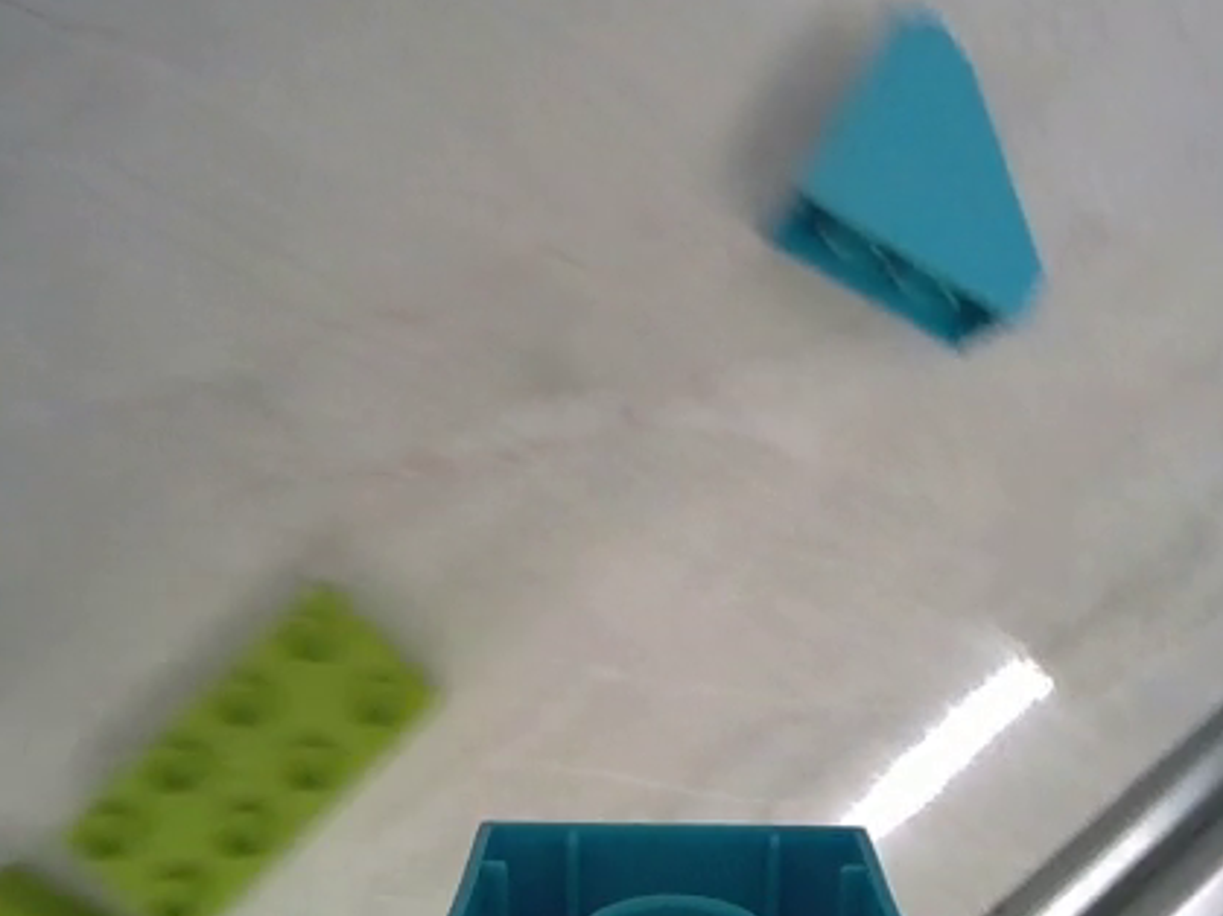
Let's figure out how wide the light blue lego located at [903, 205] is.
4.1 centimeters
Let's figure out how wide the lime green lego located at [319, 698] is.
2.9 centimeters
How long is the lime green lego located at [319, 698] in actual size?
6.4 centimeters
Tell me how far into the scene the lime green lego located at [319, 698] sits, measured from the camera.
20.2 centimeters
